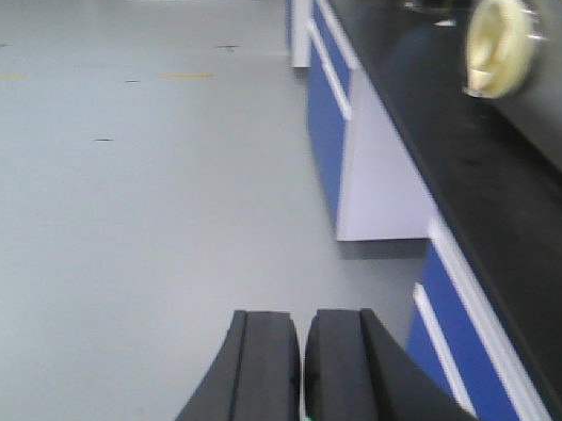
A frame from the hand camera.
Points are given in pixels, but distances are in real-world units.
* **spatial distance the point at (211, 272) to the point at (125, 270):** 0.26 m.
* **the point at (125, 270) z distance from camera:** 1.64 m.
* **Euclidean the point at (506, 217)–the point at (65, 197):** 1.66 m.
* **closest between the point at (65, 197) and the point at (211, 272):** The point at (211, 272).
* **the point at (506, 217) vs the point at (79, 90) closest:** The point at (506, 217).
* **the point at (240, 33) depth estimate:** 3.40 m.
